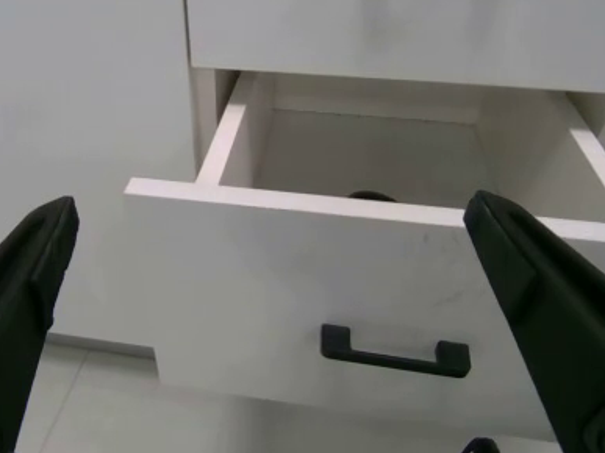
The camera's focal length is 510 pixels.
camera to the surface at [38, 127] distance pls
Use m.
roughly 0.491 m
Say the depth of the surface at [291, 3]. Use m.
roughly 0.410 m
Between the surface at [441, 36] and the surface at [274, 155], which is at greater depth?
the surface at [274, 155]
distance camera the surface at [269, 177]
Use m.
roughly 0.608 m
Tell me: the surface at [85, 67] or the surface at [333, 150], which is nearer the camera?
the surface at [85, 67]
need distance the surface at [85, 67] to the surface at [274, 155]
Use m.
roughly 0.253 m
Any idea how far the surface at [333, 150] is from the surface at [441, 36]? Use m.
roughly 0.251 m
